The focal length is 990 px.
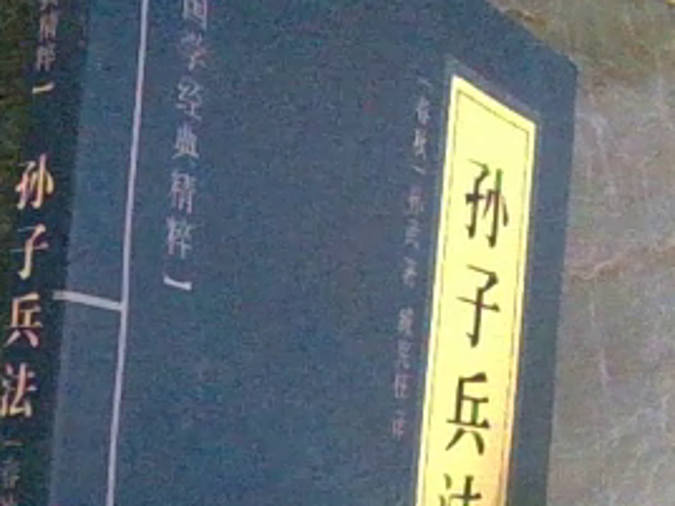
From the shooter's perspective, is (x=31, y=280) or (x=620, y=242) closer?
(x=31, y=280)

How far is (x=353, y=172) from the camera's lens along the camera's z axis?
0.140 m

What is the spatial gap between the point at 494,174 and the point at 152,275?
91 mm

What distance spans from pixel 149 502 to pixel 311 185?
0.048 meters

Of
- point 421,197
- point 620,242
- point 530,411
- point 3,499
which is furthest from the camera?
point 620,242

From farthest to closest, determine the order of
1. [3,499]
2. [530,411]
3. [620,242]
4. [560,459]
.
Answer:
[620,242], [560,459], [530,411], [3,499]

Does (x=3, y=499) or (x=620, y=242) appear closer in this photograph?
(x=3, y=499)

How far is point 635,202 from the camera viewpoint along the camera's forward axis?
9.99 inches

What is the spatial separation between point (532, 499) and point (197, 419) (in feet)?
0.340

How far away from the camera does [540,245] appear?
198 millimetres

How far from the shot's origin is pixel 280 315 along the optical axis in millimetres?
124

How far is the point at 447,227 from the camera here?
0.543ft

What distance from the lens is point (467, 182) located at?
0.564 ft

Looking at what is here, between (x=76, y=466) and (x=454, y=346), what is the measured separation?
0.087 m

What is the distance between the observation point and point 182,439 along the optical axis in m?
0.107

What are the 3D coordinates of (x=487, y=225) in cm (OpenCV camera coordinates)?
(2.5, -0.4, 17.9)

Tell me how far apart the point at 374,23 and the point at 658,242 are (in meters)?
0.140

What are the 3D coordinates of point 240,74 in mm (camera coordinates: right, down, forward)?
(-12, -21, 119)

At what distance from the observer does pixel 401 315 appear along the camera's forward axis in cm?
15.2

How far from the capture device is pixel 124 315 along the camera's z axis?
0.099 metres

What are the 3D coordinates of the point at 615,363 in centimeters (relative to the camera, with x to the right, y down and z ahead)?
(6.3, 2.6, 24.2)

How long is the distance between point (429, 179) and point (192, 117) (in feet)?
0.191
